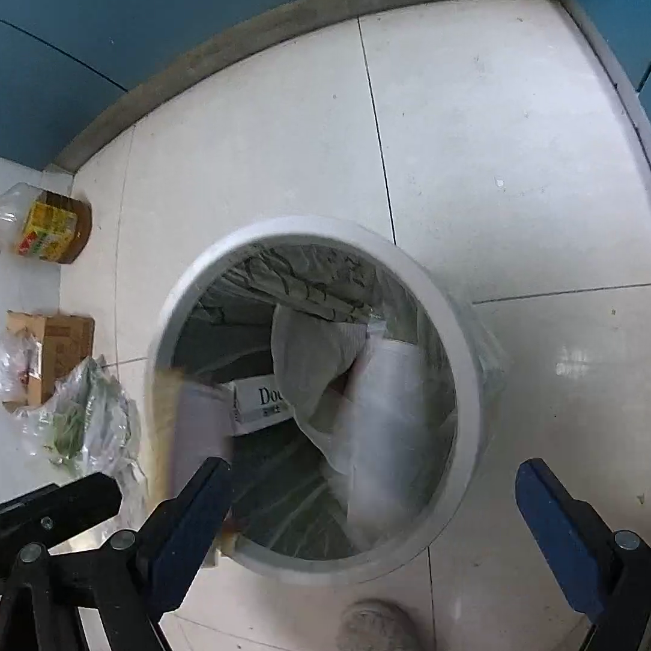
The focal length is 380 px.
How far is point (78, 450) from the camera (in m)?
0.53
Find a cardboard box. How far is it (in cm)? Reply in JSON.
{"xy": [55, 342], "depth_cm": 55.0}
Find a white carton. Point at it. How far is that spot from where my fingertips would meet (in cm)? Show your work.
Where the fingertips would meet: at (377, 465), depth ≈ 12.9 cm
White carton: at (262, 402), depth ≈ 31.8 cm
Forward = object depth - fingertip depth = 31.8 - 12.9 = 18.9 cm
Right of the fingertips ≈ -9.9 cm
Down from the fingertips ≈ -0.1 cm
Total distance = √(forward² + right² + down²) = √(18.9² + (-9.9)² + (-0.1)²) = 21.3 cm
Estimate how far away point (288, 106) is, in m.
0.52
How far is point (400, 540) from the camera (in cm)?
21.6
